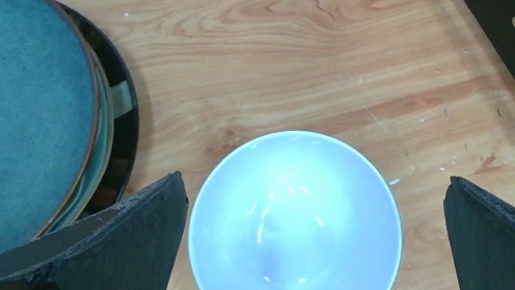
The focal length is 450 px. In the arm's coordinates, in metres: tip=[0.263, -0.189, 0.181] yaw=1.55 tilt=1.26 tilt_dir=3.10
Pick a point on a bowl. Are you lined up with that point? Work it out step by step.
Bowl: at (297, 235)
Going straight down, the gripper lands at: (294, 244)
Error right in the picture ≈ 0.002 m
Error up in the picture ≈ 0.005 m
Picture right, in the arm's axes = (cos(yaw), sin(yaw)) = (cos(1.55), sin(1.55)) = (0.021, 1.000)
Picture up, in the arm's axes = (-sin(yaw), cos(yaw)) = (-1.000, 0.021)
Move = error right · picture right + error up · picture up = 0.002 · (0.021, 1.000) + 0.005 · (-1.000, 0.021) = (-0.005, 0.002) m
Goal = tip + move = (0.263, -0.189) + (-0.005, 0.002) = (0.258, -0.187) m
Length of the move = √((-0.005)² + 0.002²) = 0.005 m
Lined up (within 0.02 m)? 0.005 < 0.02, so yes
